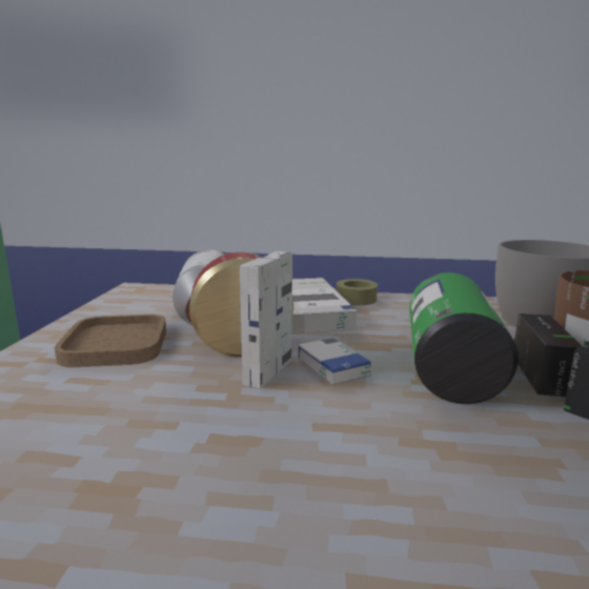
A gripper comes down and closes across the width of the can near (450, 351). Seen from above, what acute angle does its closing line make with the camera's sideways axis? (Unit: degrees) Approximately 11 deg
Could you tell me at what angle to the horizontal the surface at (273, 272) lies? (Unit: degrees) Approximately 90 deg
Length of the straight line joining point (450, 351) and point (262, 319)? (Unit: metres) Approximately 0.13 m
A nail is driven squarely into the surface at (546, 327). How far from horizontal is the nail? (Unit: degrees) Approximately 90 deg
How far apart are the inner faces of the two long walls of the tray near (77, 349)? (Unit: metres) Approximately 0.07 m
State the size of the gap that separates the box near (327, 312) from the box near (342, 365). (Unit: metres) Approximately 0.05 m
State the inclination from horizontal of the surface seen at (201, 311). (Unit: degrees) Approximately 90 deg
